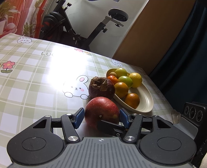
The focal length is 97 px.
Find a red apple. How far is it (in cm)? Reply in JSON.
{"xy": [102, 111], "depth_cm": 13.8}
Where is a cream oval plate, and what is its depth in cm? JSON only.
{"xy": [146, 102], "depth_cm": 32.0}
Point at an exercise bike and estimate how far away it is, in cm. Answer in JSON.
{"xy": [66, 21], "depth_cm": 83.4}
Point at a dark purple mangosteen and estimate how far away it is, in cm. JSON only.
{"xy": [101, 87], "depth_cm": 19.6}
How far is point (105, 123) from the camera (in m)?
0.128
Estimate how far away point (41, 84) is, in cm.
18.8
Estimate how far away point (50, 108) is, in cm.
16.2
